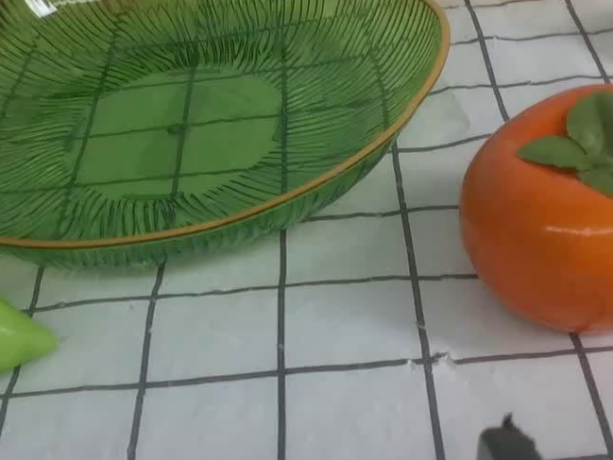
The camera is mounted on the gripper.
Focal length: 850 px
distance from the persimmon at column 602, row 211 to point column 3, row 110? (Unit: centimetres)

approximately 29.7 centimetres

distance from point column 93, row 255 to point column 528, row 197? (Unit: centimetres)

approximately 14.6 centimetres

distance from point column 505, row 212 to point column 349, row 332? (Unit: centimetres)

approximately 6.8 centimetres

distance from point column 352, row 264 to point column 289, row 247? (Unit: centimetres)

approximately 2.7 centimetres

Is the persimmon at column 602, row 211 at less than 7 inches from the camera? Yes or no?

no

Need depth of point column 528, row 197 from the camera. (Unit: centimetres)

approximately 25.4 centimetres

